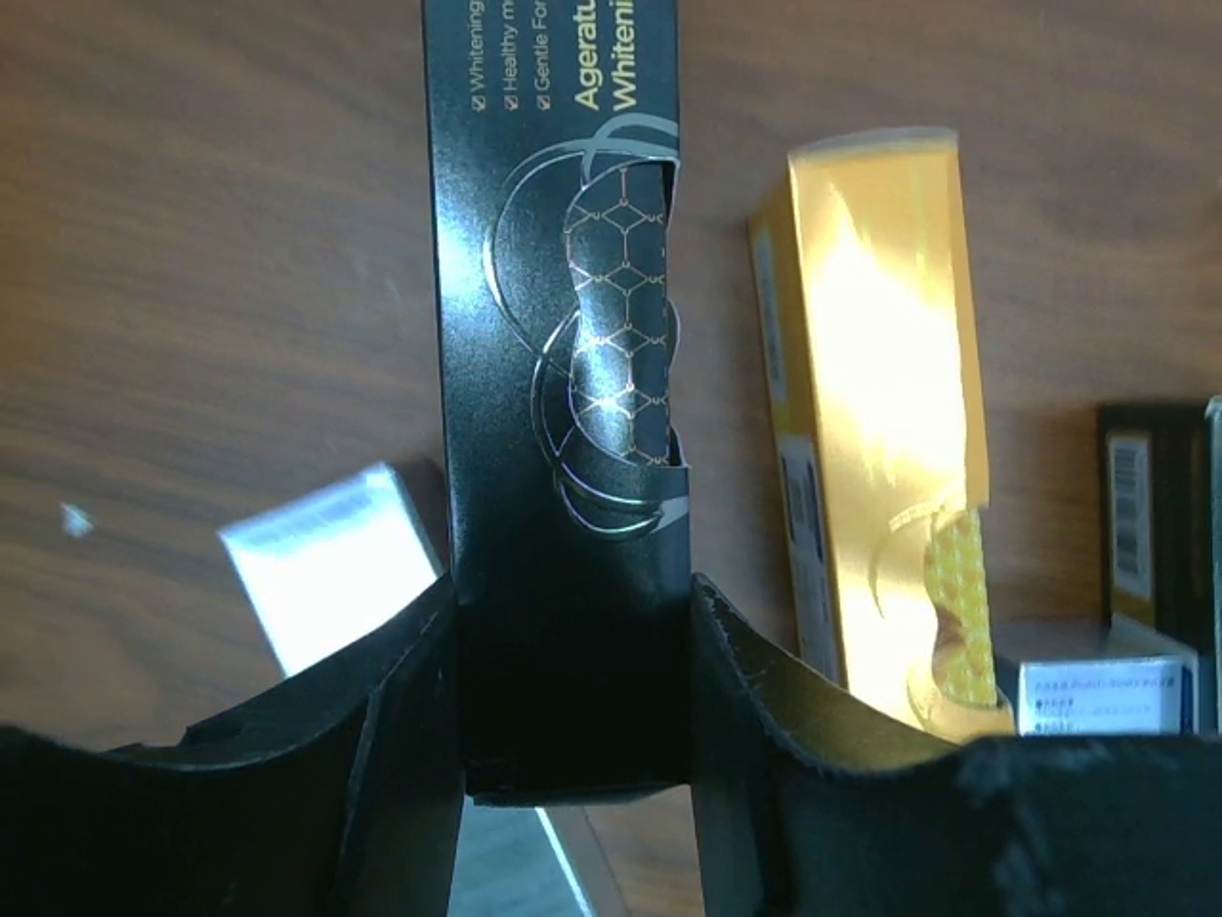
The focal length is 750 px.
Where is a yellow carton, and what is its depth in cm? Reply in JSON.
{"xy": [860, 239], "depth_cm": 16.4}
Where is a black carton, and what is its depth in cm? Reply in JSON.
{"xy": [554, 94], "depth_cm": 11.5}
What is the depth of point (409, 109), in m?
0.203
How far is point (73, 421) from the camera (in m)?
0.205
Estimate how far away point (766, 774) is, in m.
0.067
